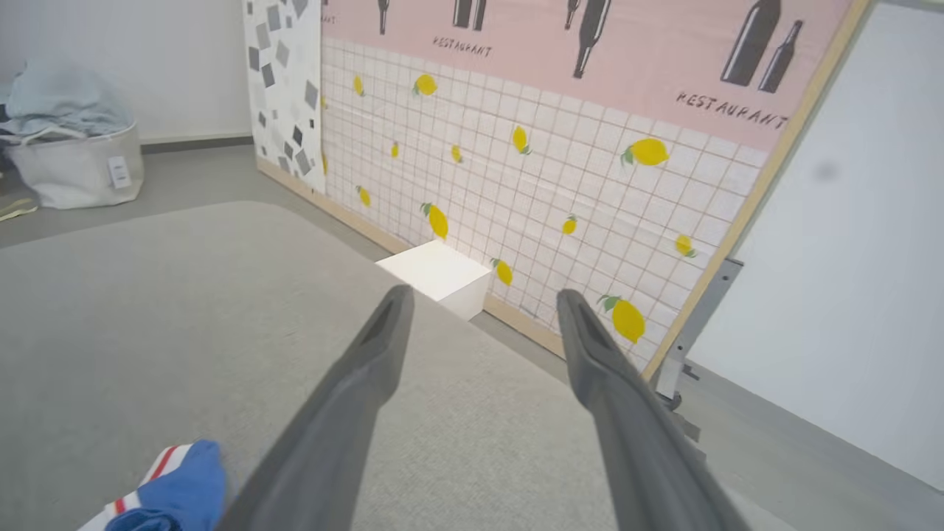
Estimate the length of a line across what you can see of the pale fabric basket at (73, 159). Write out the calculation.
Physical size ≈ 26.7 cm
Endpoints: (71, 130), (77, 207)
Size in pixels = √((77 − 71)² + (207 − 130)²) = 77 px
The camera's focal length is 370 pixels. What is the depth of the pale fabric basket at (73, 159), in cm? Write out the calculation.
Depth = focal length × physical size / size in pixels = 370 × 26.7 / 77 = 128.3 cm
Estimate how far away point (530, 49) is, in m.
0.776
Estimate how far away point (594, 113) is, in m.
0.742
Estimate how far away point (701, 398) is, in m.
0.974
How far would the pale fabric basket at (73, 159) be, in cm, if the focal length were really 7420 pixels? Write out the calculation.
Depth = focal length × physical size / size in pixels = 7420 × 26.7 / 77 = 2572.9 cm
